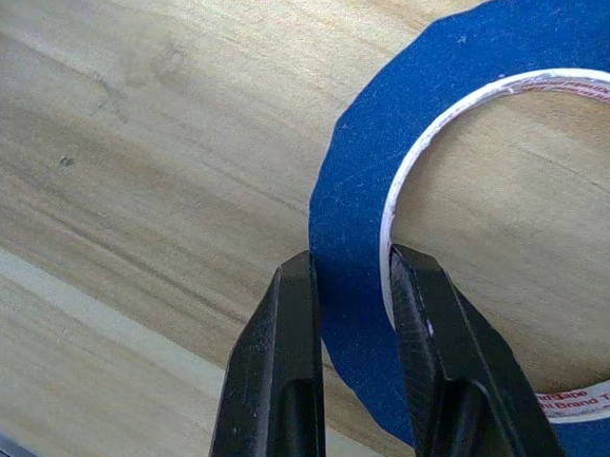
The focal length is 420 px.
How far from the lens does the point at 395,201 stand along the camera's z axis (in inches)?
3.75

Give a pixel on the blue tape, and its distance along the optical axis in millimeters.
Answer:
[349, 174], 97 millimeters

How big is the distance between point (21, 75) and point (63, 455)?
4.56 inches

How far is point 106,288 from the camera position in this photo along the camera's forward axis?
4.82 inches

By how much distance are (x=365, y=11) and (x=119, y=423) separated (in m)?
0.140

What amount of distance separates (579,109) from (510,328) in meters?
0.058

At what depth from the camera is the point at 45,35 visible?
11.8cm

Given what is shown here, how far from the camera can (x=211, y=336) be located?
12.0 cm

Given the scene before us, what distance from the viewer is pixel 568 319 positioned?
0.345 ft

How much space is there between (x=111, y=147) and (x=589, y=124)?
12.6 cm

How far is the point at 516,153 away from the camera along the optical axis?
103 mm

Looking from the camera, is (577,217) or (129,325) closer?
(577,217)

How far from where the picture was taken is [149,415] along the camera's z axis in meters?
0.126

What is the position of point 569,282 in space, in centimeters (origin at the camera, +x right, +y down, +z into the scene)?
(6.8, 1.4, 10.4)

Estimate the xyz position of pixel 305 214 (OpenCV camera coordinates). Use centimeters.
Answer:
(0.0, -0.4, 11.1)

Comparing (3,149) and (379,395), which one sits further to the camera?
(3,149)

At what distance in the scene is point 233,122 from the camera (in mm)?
112
